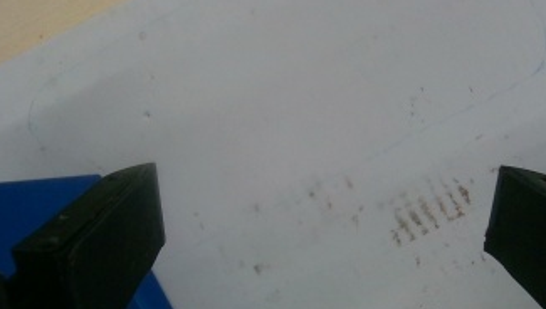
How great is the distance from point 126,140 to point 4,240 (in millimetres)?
136

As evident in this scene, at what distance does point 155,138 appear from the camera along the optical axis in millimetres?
307

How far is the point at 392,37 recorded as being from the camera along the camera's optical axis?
0.296 m

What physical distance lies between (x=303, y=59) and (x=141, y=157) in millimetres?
157

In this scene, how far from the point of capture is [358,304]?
301 millimetres

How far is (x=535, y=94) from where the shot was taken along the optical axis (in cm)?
29.1

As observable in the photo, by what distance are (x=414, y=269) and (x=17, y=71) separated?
1.223 feet

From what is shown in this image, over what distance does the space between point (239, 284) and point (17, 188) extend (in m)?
0.175

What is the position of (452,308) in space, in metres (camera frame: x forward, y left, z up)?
(0.298, -0.151, -0.129)

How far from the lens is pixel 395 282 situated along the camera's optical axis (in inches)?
11.79

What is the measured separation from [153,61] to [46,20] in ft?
0.345

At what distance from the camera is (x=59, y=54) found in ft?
1.019

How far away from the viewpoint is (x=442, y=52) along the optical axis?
0.964ft

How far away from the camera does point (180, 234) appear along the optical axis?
307 mm

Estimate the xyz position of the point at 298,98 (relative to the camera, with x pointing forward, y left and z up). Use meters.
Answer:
(0.300, -0.021, 0.047)

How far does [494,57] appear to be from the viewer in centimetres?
29.2

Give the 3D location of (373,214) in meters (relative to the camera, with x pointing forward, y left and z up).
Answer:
(0.299, -0.084, -0.049)

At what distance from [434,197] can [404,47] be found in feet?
0.414
